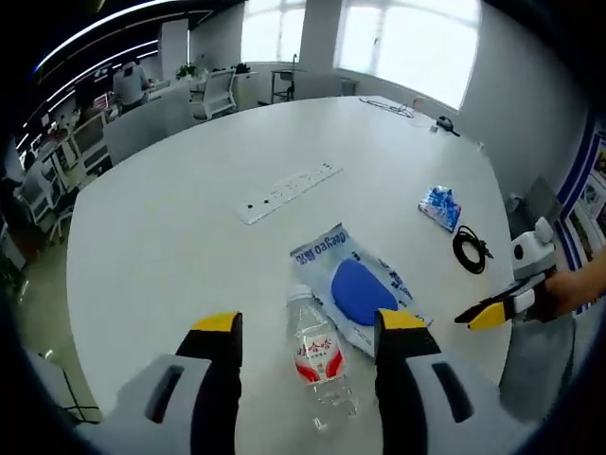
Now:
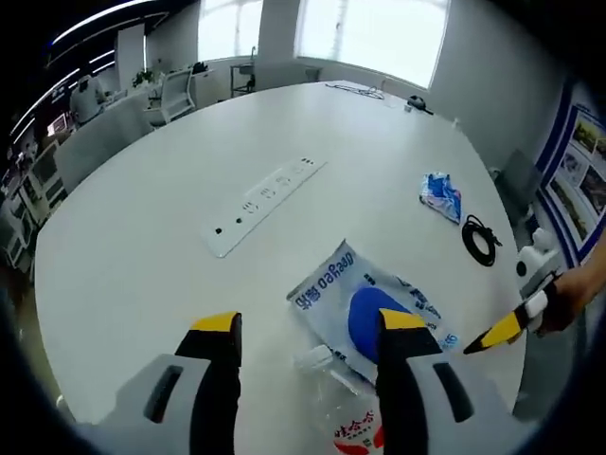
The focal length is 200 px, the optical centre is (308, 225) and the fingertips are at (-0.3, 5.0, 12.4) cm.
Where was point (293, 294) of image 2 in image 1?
[295, 252]
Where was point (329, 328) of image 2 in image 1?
[316, 281]
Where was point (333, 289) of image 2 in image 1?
[325, 255]
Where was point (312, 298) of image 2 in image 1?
[308, 258]
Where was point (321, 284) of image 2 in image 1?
[317, 250]
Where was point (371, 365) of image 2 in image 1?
[346, 320]
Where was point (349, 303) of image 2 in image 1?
[336, 269]
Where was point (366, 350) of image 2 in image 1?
[343, 305]
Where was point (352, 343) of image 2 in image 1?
[332, 296]
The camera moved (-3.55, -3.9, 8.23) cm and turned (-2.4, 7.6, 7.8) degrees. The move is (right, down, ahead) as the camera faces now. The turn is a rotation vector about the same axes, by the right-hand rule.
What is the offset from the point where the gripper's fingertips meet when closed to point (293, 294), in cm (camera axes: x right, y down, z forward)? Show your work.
Same point in image 1: (295, 252)
Lens distortion: small
With the camera's turn undone = (295, 252) rotated by (2.4, -7.6, -7.8) degrees = (271, 247)
Disparity in y = 247 - 294 = -47 px
Pixels from centre = 247 - 225 = 22 px
Depth = (focal length * move down - pixels from centre * move ahead) / disparity = (200 * (-3.9) - 22 * 8.23) / (-47) = (-780 - 181.06) / (-47) = -961.06 / (-47) = 20.4 cm
Right of the camera ~ -1.7 cm
Down from the camera ~ 7.3 cm
Offset = (right, down, depth) - fingertips = (-1.7, 7.3, 20.4) - (-0.3, 5.0, 12.4) = (-1.4, 2.3, 8.0) cm
Between the fingers? no
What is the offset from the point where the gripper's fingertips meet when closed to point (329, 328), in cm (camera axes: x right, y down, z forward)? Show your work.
Same point in image 1: (316, 281)
Lens distortion: too large to triangulate
Depth by eye ~ 18.2 cm
Right of the camera ~ 2.0 cm
Down from the camera ~ 10.4 cm
Offset = (right, down, depth) - fingertips = (2.0, 10.4, 18.2) - (-0.3, 5.0, 12.4) = (2.3, 5.4, 5.8) cm
Between the fingers? no
